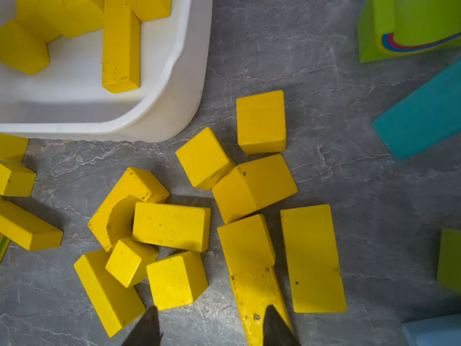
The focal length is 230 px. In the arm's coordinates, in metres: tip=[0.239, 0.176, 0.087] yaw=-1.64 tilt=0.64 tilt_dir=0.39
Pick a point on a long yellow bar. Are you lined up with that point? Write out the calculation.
Long yellow bar: pixel (250, 299)
Going straight down, the gripper lands at: (238, 282)
Error right in the picture ≈ 0.009 m
Error up in the picture ≈ -0.010 m
Picture right, in the arm's axes = (cos(yaw), sin(yaw)) = (cos(-1.64), sin(-1.64)) = (-0.069, -0.998)
Picture up, in the arm's axes = (-sin(yaw), cos(yaw)) = (0.998, -0.069)
Move = error right · picture right + error up · picture up = 0.009 · (-0.069, -0.998) + (-0.010) · (0.998, -0.069) = (-0.011, -0.008) m
Target = tip + move = (0.239, 0.176) + (-0.011, -0.008) = (0.228, 0.168) m
Length of the move = √((-0.011)² + (-0.008)²) = 0.014 m
Lined up (within 0.02 m)? 0.014 < 0.02, so yes
